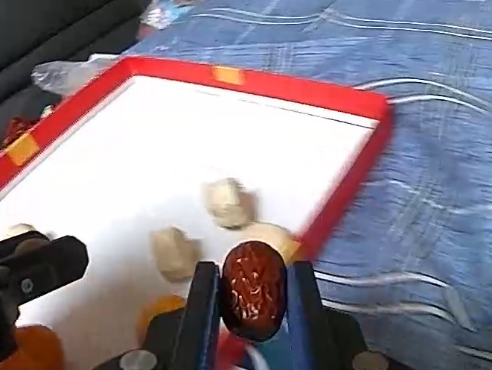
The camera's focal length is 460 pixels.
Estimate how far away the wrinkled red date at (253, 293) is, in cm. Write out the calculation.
Actual size: about 2.6 cm
Endpoints: (253, 242), (253, 342)
Size in pixels = 342 - 242 = 100 px
Distance = focal length * actual size / size in pixels = 460 * 2.6 / 100 = 12.0 cm
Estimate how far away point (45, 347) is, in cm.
18.8
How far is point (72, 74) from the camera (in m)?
0.874
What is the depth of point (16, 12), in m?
0.978
